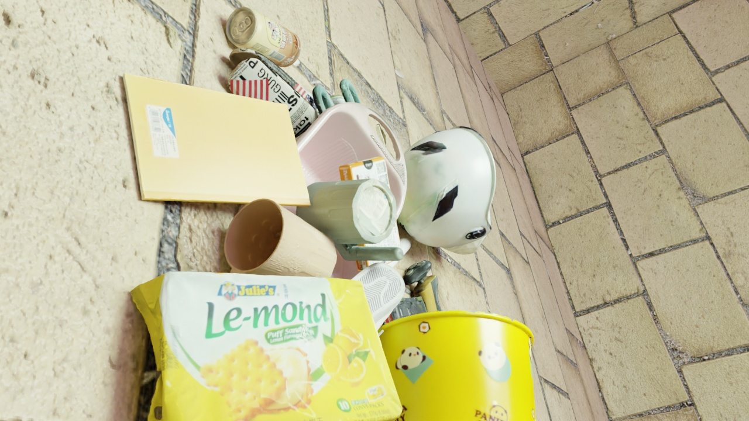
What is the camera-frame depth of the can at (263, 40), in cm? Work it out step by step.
Opposite edges: (227, 20), (299, 55)
Physical span parallel to the image plane ~ 12.1 cm
Apparent span = sqrt((299 - 227)**2 + (55 - 20)**2) = 80 px
Focal length ~ 540 px
Depth = focal length * physical span / apparent span = 540 * 12.1 / 80 = 81.7 cm
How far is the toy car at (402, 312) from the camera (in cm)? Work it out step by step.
Opposite edges: (384, 323), (427, 310)
Physical span parallel to the image plane ~ 7.3 cm
Apparent span = sqrt((427 - 384)**2 + (323 - 310)**2) = 45 px
Depth = focal length * physical span / apparent span = 540 * 7.3 / 45 = 87.6 cm
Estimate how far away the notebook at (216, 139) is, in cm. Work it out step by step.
Opposite edges: (132, 138), (296, 144)
Physical span parallel to the image plane ~ 18.7 cm
Apparent span = sqrt((296 - 132)**2 + (144 - 138)**2) = 164 px
Depth = focal length * physical span / apparent span = 540 * 18.7 / 164 = 61.6 cm
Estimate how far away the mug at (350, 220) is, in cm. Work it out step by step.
Opposite edges: (296, 214), (396, 214)
Physical span parallel to the image plane ~ 12.7 cm
Apparent span = 396 - 296 = 100 px
Depth = focal length * physical span / apparent span = 540 * 12.7 / 100 = 68.6 cm
